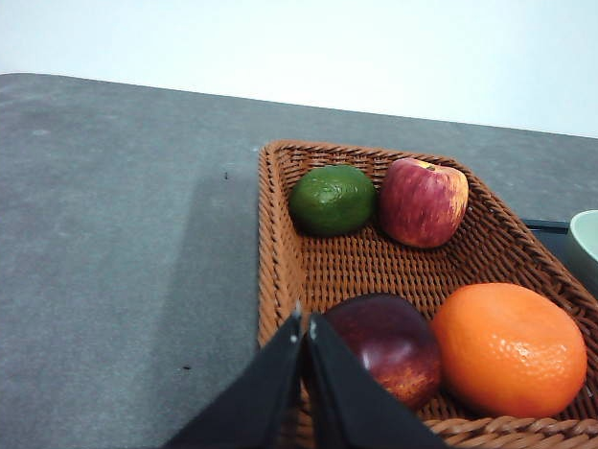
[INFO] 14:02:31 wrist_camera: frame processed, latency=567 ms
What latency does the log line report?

The log line reports a latency of 567 ms.

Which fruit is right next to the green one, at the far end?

the red and yellow apple

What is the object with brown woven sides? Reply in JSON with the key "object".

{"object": "basket"}

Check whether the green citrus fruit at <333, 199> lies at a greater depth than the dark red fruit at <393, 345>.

Yes

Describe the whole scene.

A brown woven basket sits on a grey surface and holds four pieces of fruit: a green one, a red and yellow apple, a dark red one and an orange. The dark tips of a gripper show at the bottom, and part of a pale green bowl is visible at the right edge.

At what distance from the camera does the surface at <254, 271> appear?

~33.5 cm

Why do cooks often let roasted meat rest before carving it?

Resting helps the meat keep more of its juices when it is cut.

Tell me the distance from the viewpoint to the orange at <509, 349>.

~20.8 cm

